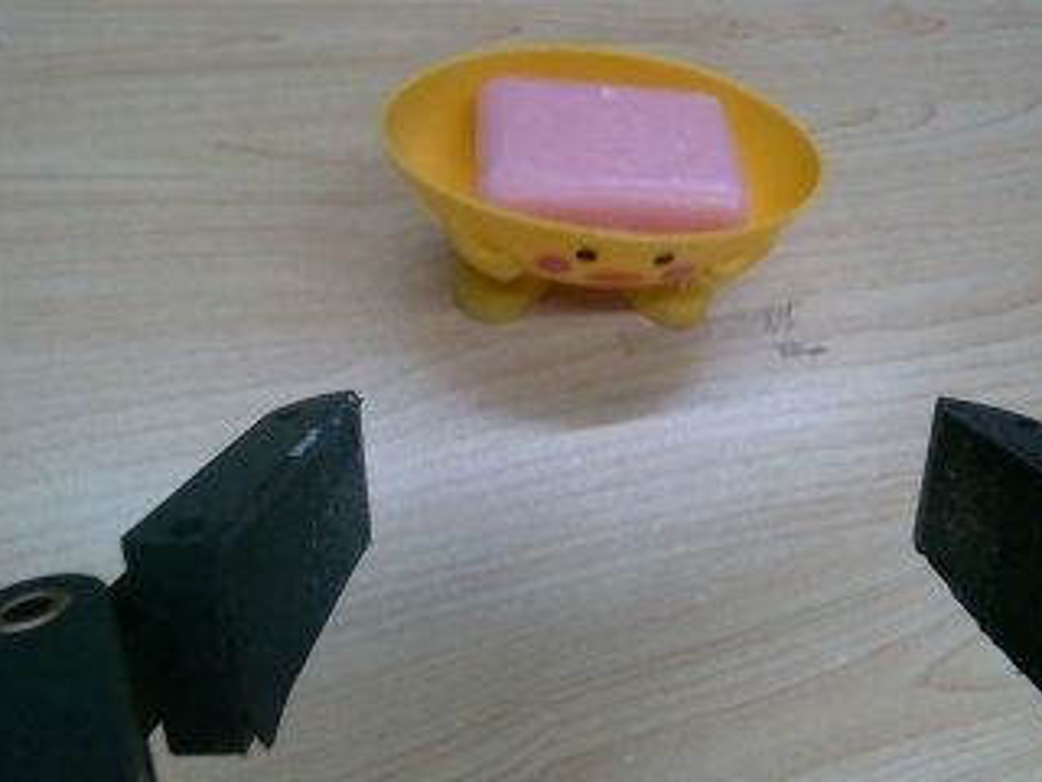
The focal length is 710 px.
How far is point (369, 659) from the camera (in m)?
0.175
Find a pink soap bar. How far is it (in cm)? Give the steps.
Location: (604, 154)
Edges: (479, 146), (742, 167)
Apparent size = √((742 - 479)² + (167 - 146)²) = 264 px
Actual size ≈ 7.4 cm
Depth = focal length · actual size / apparent size = 710 · 7.4 / 264 = 19.9 cm
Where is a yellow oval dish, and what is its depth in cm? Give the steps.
Location: (503, 239)
Edges: (404, 181), (814, 189)
Apparent size = √((814 - 404)² + (189 - 181)²) = 410 px
Actual size ≈ 11.7 cm
Depth = focal length · actual size / apparent size = 710 · 11.7 / 410 = 20.3 cm
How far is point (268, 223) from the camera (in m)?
0.232
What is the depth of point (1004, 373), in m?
0.258
